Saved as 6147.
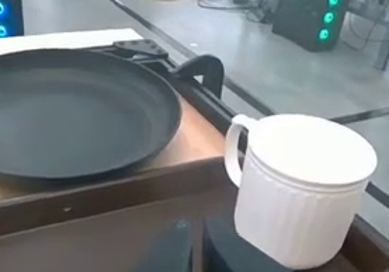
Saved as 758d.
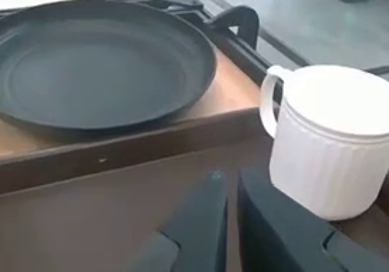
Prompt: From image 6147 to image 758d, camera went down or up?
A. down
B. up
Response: A

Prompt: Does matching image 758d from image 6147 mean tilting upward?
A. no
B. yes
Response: A

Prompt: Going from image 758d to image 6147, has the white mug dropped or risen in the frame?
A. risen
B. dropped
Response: B

